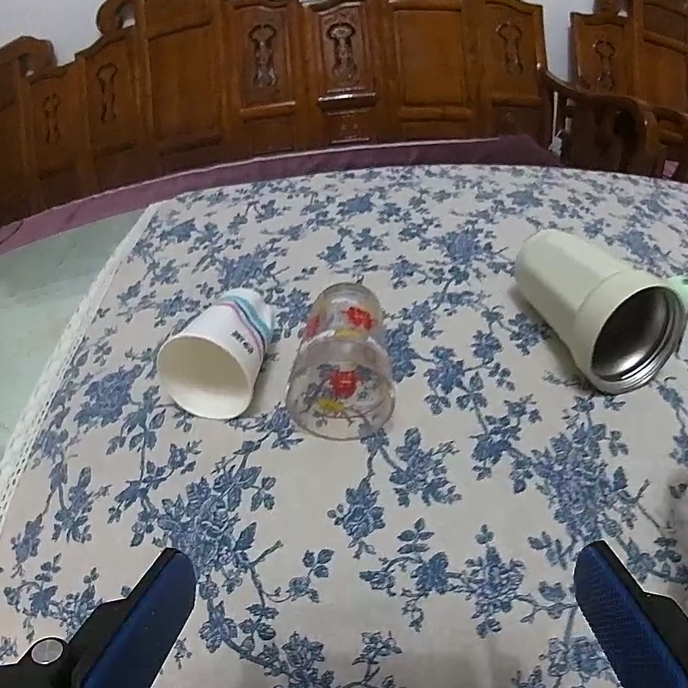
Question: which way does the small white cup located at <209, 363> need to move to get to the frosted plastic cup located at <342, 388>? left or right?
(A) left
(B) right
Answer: B

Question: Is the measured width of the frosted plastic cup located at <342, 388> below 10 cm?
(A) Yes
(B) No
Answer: A

